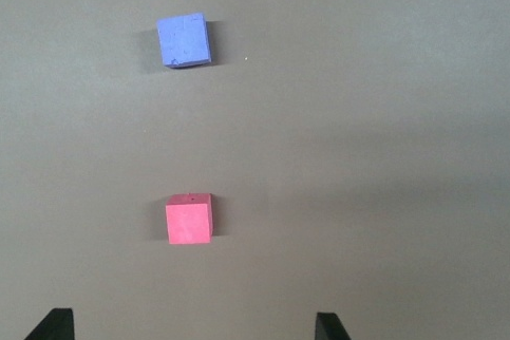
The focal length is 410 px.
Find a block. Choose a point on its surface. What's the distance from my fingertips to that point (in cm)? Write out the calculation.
Where the fingertips would meet: pixel (195, 335), depth ≈ 16.4 cm
Block: pixel (183, 34), depth ≈ 52.7 cm
Ahead = object depth − fingertip depth = 52.7 − 16.4 = 36.3 cm
Right of the fingertips ≈ -3.8 cm
Down from the fingertips ≈ -25.1 cm
Straight-line distance = √(ahead² + right² + down²) = √(36.3² + (-3.8)² + (-25.1)²) = 44.3 cm
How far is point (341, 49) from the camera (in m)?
0.580
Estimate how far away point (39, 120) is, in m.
0.616
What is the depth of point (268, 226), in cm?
63.8
